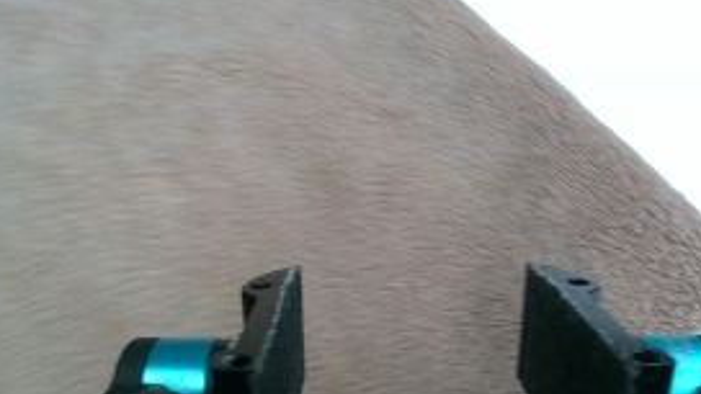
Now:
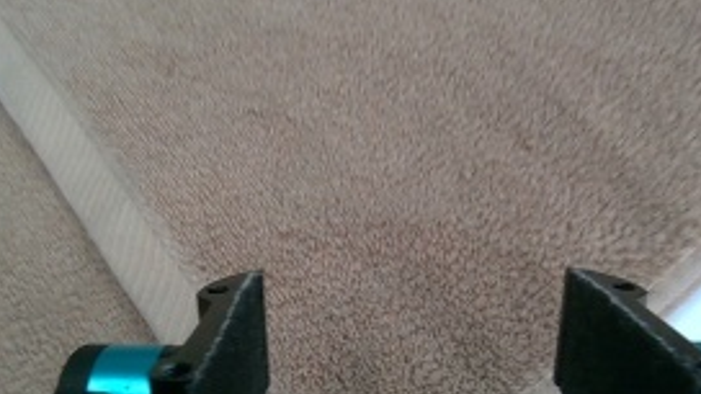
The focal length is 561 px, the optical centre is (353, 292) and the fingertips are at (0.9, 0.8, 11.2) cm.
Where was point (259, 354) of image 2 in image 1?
[299, 348]
